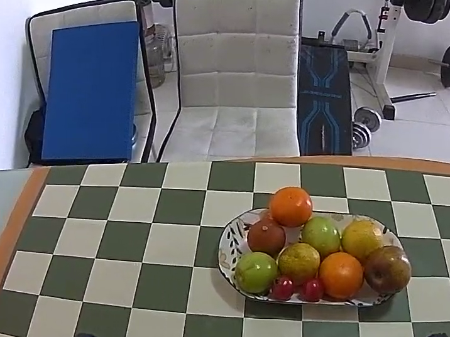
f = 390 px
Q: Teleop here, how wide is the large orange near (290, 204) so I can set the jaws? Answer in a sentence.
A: It's about 6.2 cm across.
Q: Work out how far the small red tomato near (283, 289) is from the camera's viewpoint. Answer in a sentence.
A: It's about 50.5 cm away.
